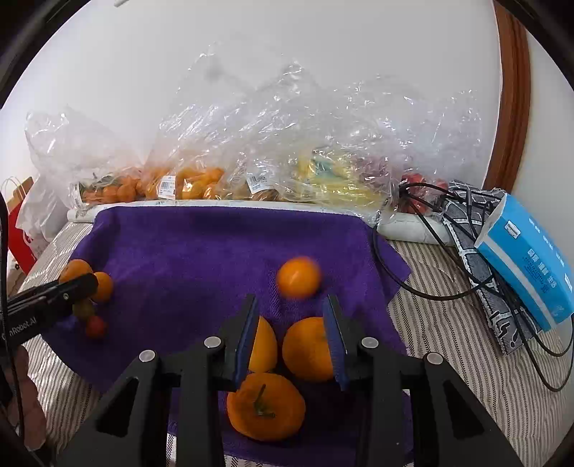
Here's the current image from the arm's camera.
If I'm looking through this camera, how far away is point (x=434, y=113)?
24.3 centimeters
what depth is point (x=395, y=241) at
24.3 centimeters
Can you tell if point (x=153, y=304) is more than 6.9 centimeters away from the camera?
yes
